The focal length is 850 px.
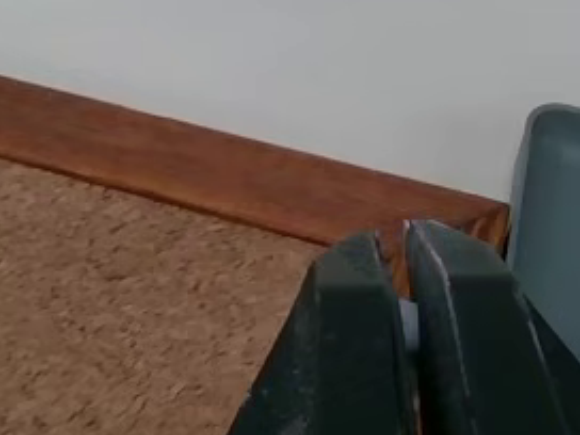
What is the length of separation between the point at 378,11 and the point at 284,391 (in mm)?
166

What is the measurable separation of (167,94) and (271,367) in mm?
134

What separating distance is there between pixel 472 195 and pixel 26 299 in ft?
0.287

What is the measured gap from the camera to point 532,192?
0.181 meters

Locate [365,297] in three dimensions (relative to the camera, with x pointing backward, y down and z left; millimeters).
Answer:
(-77, 7, -7)

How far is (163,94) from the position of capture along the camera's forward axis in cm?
19.8

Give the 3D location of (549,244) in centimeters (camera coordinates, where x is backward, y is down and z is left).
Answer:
(-17.4, 0.5, -5.4)

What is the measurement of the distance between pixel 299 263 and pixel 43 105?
0.068 meters

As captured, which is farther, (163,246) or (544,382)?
(163,246)

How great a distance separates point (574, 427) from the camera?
0.213ft

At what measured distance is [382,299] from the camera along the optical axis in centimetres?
7.6

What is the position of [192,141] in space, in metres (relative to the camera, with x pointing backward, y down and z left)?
(-0.176, -0.016, 0.020)

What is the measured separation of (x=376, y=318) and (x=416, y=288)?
13mm

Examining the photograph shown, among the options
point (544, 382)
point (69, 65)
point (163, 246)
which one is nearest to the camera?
point (544, 382)

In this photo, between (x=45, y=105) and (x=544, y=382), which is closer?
(x=544, y=382)

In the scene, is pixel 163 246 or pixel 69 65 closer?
pixel 163 246

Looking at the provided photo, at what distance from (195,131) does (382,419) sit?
121 millimetres

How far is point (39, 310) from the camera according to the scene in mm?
153

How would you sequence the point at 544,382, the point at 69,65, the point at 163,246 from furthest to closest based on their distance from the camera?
the point at 69,65
the point at 163,246
the point at 544,382

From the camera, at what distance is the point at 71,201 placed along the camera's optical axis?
0.550ft

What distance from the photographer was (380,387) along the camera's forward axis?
0.220 ft

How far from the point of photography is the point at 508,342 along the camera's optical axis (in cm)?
7.0

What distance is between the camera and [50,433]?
13.9 centimetres
